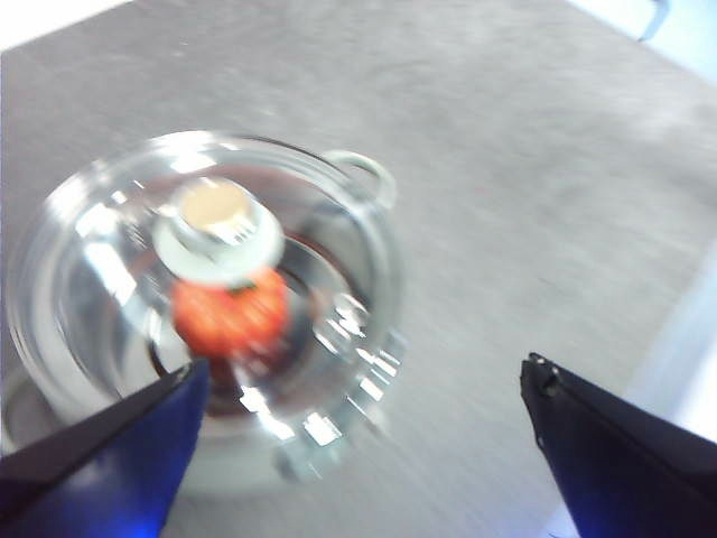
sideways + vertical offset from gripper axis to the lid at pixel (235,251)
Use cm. 7.5 cm left / 2.1 cm down.
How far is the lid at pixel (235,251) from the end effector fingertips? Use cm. About 18.0 cm.
